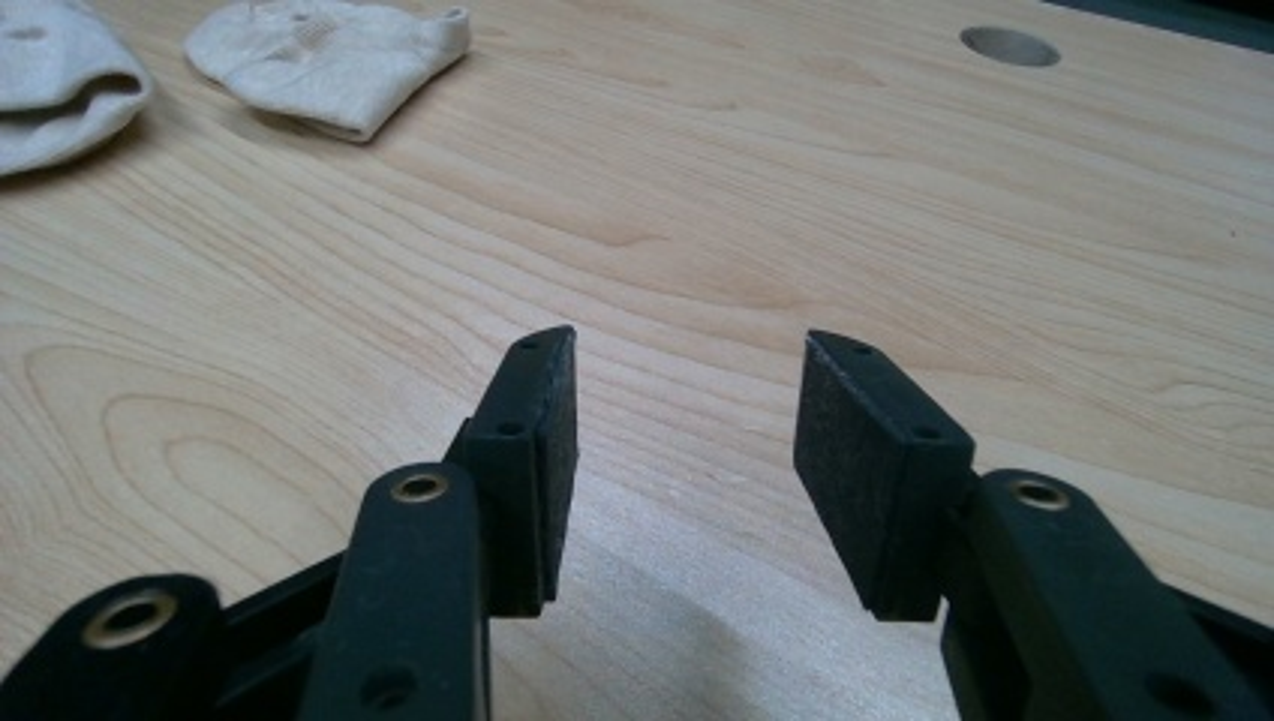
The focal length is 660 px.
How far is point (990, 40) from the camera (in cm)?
33.4
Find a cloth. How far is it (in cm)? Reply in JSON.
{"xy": [326, 61], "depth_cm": 23.5}
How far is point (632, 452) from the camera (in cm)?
15.0
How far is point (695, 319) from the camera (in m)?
0.18
